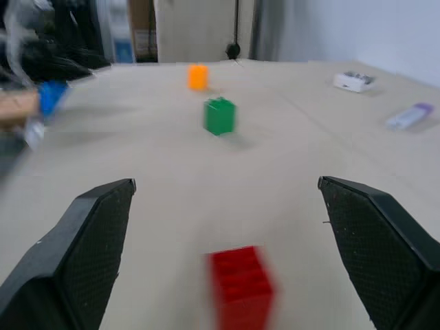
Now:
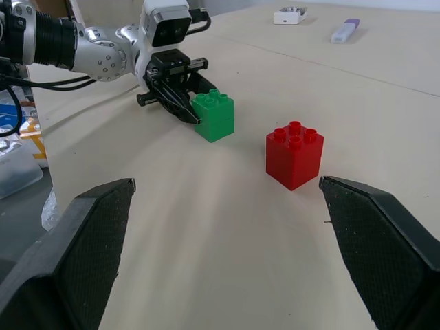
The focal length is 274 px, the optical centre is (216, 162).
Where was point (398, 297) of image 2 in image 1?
on the gripper
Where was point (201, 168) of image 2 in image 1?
[143, 248]
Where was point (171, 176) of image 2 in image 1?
hidden
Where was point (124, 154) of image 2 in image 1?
hidden
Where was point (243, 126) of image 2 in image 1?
[226, 205]
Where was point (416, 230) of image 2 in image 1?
on the gripper
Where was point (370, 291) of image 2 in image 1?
on the gripper
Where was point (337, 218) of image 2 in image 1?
on the gripper
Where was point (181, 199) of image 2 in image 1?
hidden
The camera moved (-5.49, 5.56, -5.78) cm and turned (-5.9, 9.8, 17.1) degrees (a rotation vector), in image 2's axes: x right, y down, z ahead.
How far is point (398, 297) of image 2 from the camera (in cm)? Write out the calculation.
In image 1: it moves with the camera, so can't triangulate
Depth by eye ≈ 6.2 cm
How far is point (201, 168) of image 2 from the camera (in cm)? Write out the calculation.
In image 1: (143, 248)
Lens distortion: small
Without the rotation = (143, 248) rotated by (5.9, -9.8, -17.1) degrees = (120, 247)
Shift in x = 120 - 201 = -81 px
Pixels from centre = 120 - 216 = -96 px
Depth = (focal length · move right - pixels from centre · move ahead) / shift = (274 · (-5.49) - (-96) · (-5.78)) / (-81) = (-1504.26 - 554.88) / (-81) = -2059.14 / (-81) = 25.4 cm
